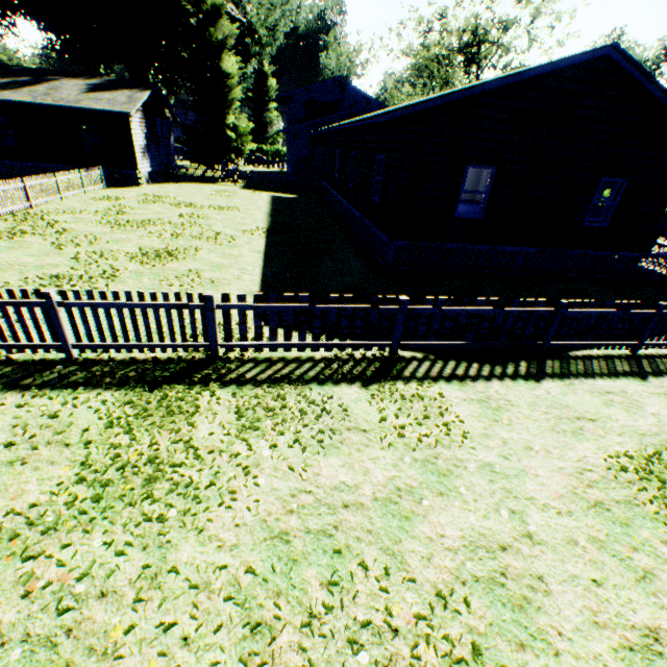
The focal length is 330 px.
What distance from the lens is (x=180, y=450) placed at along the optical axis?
444 centimetres

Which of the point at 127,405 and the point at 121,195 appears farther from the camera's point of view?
the point at 121,195

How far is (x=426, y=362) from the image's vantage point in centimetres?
686

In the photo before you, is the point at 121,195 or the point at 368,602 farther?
the point at 121,195

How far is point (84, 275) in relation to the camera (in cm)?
924

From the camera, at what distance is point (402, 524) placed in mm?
3814

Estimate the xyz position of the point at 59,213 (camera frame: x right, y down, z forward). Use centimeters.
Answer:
(-1241, -546, 1513)

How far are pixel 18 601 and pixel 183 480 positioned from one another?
1574mm

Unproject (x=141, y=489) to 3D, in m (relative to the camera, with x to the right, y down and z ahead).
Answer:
(-2.26, 1.83, 3.92)

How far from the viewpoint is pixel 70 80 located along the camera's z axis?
2294cm

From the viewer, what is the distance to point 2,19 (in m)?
30.2

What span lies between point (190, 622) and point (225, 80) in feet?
120

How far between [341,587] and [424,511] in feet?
4.30

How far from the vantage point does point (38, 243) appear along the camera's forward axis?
11289 millimetres

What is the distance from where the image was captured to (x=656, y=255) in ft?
42.9

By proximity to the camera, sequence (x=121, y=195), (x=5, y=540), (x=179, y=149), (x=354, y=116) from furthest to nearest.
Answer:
(x=179, y=149)
(x=354, y=116)
(x=121, y=195)
(x=5, y=540)

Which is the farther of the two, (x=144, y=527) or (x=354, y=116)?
(x=354, y=116)

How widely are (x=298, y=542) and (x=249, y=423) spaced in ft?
6.19

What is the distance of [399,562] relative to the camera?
346cm

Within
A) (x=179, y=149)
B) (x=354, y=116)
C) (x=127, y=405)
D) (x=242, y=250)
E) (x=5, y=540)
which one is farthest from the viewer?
(x=179, y=149)

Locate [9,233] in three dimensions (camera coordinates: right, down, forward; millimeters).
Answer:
(-11500, -3537, 11852)

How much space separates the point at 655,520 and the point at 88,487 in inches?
269

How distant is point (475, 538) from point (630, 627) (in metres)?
1.41
